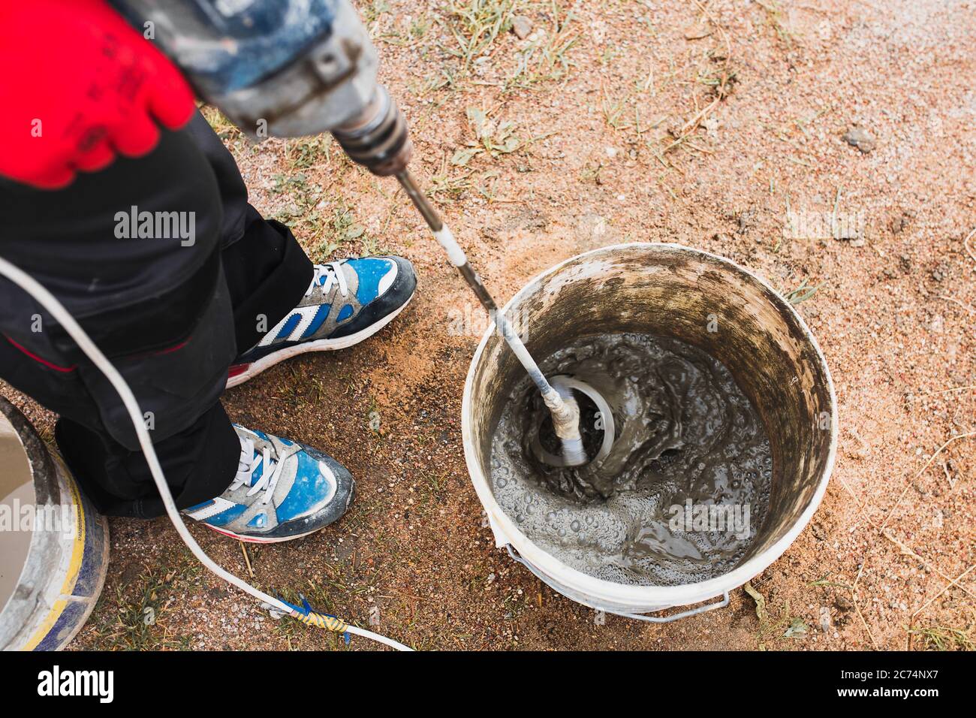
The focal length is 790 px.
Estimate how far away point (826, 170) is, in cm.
106.2
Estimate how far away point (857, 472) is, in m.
0.959
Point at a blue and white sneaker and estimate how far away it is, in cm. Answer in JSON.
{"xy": [332, 312], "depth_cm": 97.1}
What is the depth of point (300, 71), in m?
0.488
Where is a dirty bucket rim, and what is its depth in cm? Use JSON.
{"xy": [622, 588], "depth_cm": 67.3}
